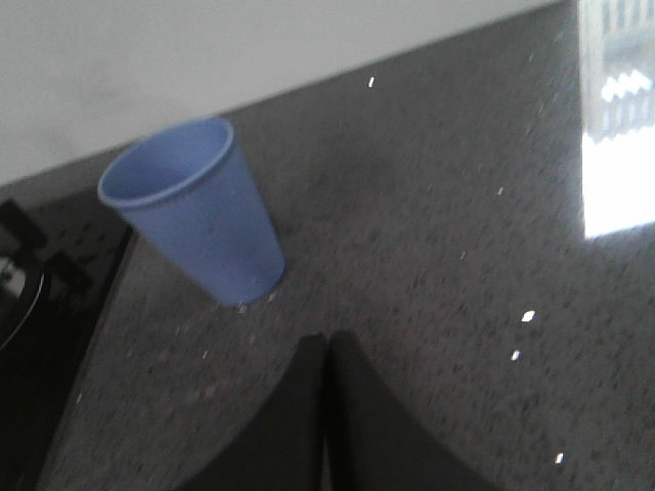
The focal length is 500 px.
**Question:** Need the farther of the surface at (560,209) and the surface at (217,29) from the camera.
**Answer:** the surface at (217,29)

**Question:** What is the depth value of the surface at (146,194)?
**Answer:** around 31.1 cm

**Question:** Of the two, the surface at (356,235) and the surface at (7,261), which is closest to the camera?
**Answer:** the surface at (356,235)

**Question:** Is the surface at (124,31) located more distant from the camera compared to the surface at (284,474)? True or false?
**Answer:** true

